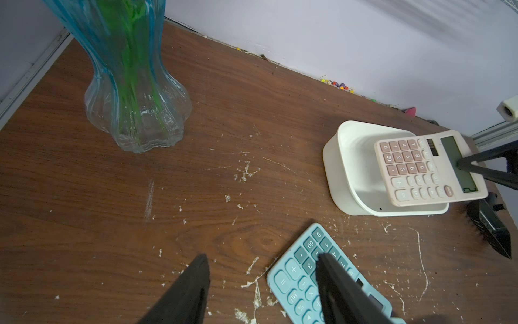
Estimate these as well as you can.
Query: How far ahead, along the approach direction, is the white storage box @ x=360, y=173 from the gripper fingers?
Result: About 0.264 m
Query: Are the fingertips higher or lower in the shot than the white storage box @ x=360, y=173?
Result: Lower
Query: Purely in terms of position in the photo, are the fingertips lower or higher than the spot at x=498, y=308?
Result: Higher
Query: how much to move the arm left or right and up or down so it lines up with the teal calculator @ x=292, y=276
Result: Right by 0.042 m and down by 0.154 m
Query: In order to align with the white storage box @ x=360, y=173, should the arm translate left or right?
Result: Right
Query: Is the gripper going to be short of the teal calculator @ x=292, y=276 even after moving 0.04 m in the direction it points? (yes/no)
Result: Yes
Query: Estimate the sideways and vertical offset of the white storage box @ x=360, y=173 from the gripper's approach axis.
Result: Right by 0.208 m and down by 0.107 m
